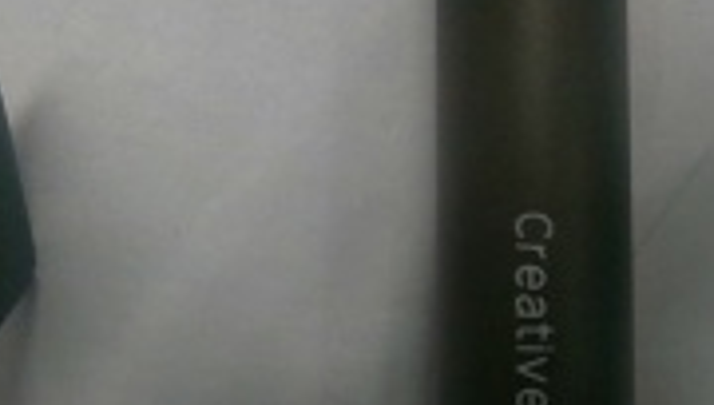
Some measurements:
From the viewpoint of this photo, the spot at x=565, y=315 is eight centimetres away.
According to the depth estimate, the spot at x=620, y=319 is seven centimetres from the camera.
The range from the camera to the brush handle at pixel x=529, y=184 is eight centimetres.
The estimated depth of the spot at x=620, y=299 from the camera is eight centimetres.
